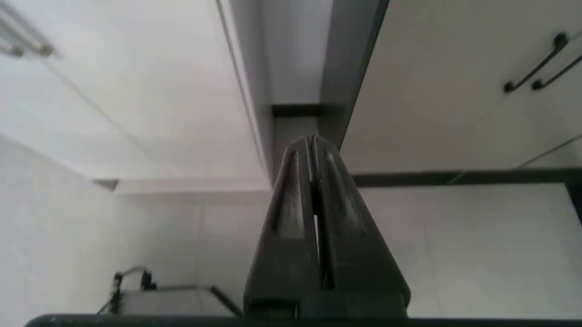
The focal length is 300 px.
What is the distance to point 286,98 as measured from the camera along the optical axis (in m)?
1.116

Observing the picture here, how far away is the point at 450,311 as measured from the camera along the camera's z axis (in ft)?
3.119

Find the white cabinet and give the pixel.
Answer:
(127, 82)

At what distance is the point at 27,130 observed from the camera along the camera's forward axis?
0.735m
